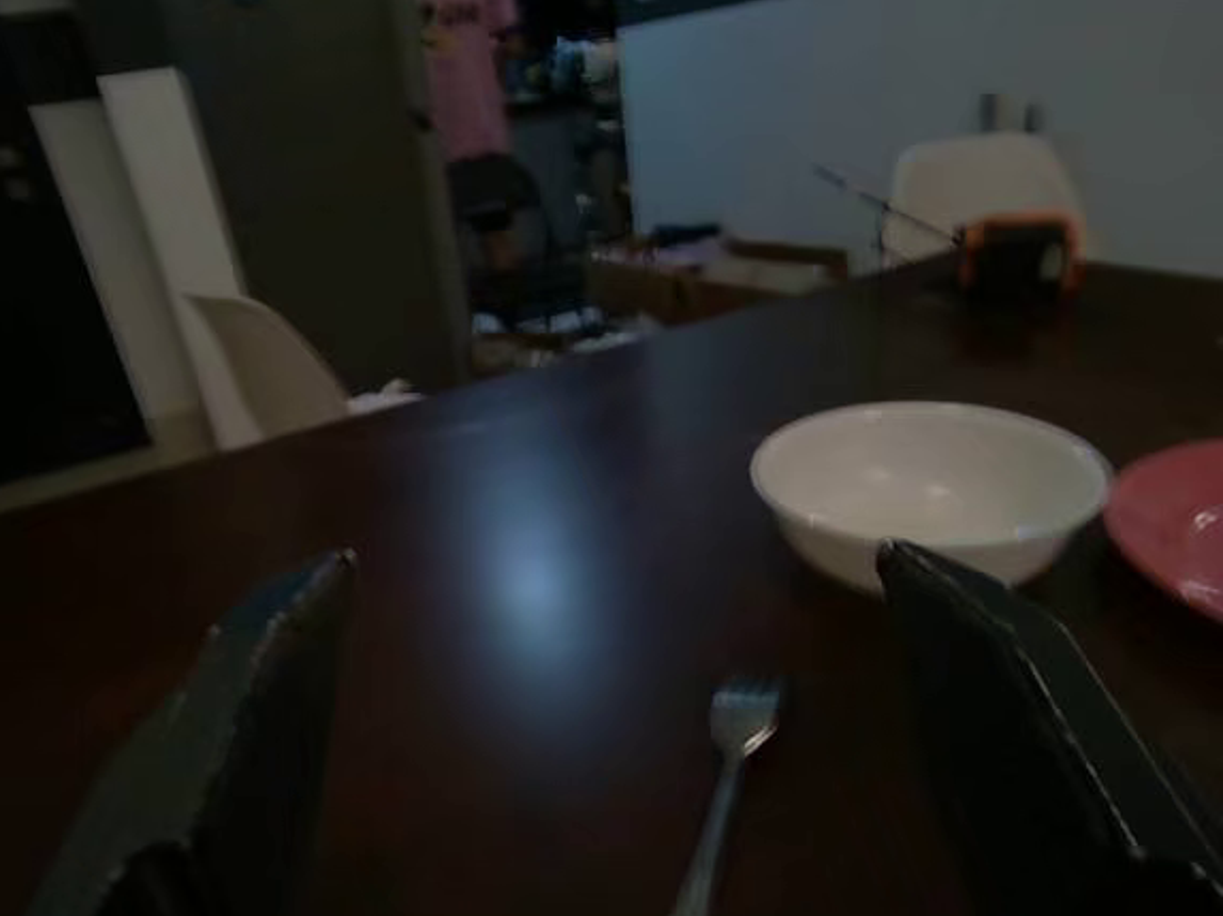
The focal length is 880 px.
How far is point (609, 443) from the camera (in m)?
0.57
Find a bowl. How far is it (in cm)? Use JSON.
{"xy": [931, 487], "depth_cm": 42.6}
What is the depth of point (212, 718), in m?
0.07
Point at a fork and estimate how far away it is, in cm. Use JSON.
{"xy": [707, 844], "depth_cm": 27.3}
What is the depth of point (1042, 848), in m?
0.07
